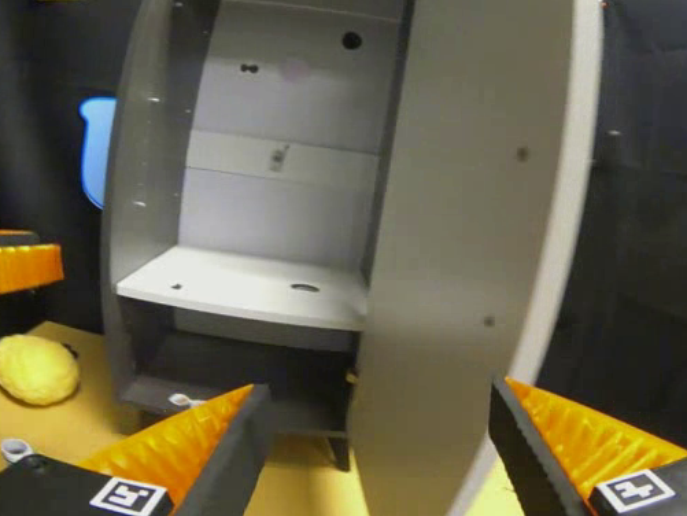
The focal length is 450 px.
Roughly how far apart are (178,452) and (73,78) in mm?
1119

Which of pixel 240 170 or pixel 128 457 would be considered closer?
pixel 128 457

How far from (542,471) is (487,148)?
0.213 meters

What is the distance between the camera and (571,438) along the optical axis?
0.101 metres

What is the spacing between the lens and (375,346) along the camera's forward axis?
0.518m

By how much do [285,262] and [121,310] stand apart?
34.3 centimetres

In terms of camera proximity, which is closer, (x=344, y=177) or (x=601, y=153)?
(x=344, y=177)

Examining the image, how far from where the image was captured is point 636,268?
3.140ft

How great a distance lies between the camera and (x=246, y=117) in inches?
30.83

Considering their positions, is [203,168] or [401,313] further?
[203,168]

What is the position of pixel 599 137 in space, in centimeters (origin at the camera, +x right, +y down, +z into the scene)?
(77.8, -39.0, 112.0)

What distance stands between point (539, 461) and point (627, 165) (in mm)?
1224

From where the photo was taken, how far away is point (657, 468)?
7.0 centimetres

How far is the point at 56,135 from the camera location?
89.5cm

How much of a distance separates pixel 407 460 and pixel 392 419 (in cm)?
6.7

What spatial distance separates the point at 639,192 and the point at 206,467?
1210mm

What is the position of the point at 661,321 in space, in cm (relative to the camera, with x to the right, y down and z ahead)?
(75.3, 20.9, 85.3)

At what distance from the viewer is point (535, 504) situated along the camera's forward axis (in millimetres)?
90

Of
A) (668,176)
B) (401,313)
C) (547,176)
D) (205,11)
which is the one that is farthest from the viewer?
(668,176)

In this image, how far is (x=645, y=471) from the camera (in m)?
0.070

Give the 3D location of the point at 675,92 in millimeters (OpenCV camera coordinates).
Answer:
(863, -452, 823)

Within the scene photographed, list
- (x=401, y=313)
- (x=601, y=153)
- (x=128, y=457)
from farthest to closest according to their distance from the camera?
(x=601, y=153)
(x=401, y=313)
(x=128, y=457)

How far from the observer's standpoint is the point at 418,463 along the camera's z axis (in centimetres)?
31.2
